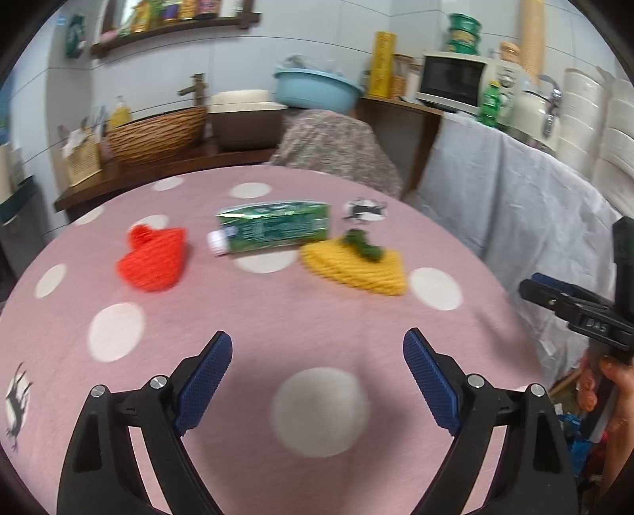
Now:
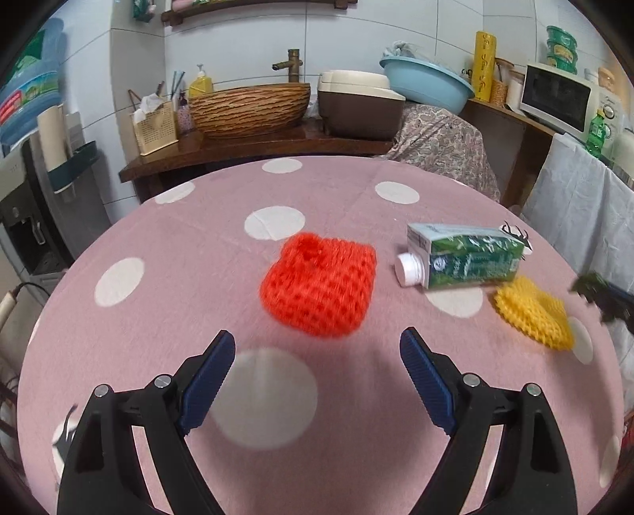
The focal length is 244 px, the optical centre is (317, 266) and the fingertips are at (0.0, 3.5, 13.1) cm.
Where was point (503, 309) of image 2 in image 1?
[310, 262]
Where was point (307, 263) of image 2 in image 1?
[136, 244]
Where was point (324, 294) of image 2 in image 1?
[140, 261]
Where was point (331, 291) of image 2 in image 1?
[144, 259]
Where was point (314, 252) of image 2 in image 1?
[140, 235]
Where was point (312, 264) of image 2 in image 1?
[139, 244]
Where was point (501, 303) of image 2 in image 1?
[307, 257]
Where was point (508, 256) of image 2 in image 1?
[306, 217]
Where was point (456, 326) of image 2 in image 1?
[255, 280]
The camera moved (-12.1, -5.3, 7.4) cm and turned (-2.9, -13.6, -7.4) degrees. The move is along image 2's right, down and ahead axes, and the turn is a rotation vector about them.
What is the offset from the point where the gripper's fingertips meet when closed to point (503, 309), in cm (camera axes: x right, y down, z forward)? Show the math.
Match in image 1: (310, 262)
Lens distortion: too large to triangulate
Depth by eye ≈ 17.6 cm
Right of the camera ≈ 17.3 cm
Down from the camera ≈ 4.0 cm
Offset = (right, down, depth) − fingertips = (17.3, 4.0, 17.6) − (0.0, 3.5, 13.1) = (17.3, 0.5, 4.5) cm
Between the fingers? no
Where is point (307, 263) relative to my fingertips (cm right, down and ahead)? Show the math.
Match in image 1: (136, 244)
Lens distortion: too large to triangulate
Depth by eye ≈ 15.9 cm
Right of the camera = (x − centre x) × depth ÷ focal length = (307 − 317) × 15.9 ÷ 244 = -0.7 cm
Down from the camera = (y − centre y) × depth ÷ focal length = (263 − 266) × 15.9 ÷ 244 = -0.2 cm
Offset = (right, down, depth) − fingertips = (-0.7, -0.2, 15.9) − (0.0, 3.5, 13.1) = (-0.7, -3.7, 2.8) cm
Between the fingers? no
